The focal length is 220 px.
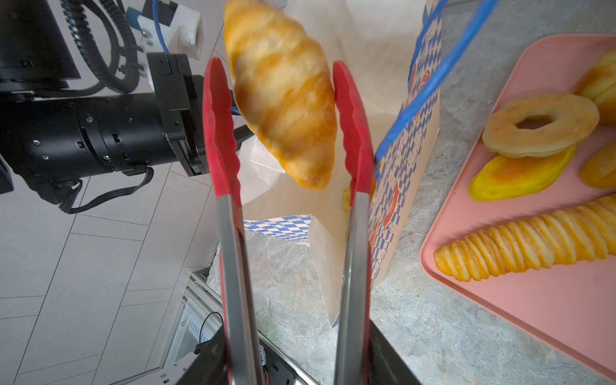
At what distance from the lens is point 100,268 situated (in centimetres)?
48.8

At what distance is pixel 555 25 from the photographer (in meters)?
0.33

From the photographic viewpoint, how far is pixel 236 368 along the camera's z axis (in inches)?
2.74

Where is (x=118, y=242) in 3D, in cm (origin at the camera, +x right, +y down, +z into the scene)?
(-41.9, 8.2, 50.2)

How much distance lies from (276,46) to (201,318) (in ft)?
2.17

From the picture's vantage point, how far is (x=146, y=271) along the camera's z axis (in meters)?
0.57

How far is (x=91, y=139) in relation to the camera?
0.17m

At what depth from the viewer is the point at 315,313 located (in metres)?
0.44

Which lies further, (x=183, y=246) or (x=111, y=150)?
(x=183, y=246)

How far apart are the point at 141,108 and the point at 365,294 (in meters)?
0.21

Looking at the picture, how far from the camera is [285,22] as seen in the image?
4.89 inches

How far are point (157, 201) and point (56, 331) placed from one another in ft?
1.03

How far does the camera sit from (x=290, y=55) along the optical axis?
12.1 cm

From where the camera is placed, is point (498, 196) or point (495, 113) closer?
point (498, 196)

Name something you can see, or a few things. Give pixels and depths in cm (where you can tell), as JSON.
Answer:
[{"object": "croissant", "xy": [283, 100], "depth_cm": 12.4}, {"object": "pink tray", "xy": [499, 300], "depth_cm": 29.9}, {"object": "baguette", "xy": [533, 240], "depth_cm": 27.0}, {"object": "blue cord handle", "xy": [433, 84]}, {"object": "yellow scrap", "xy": [347, 199]}]

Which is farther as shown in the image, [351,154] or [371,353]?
[351,154]

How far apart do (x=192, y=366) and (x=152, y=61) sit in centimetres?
20.2

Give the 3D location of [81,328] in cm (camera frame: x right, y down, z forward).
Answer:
(-49.4, 26.1, 49.1)
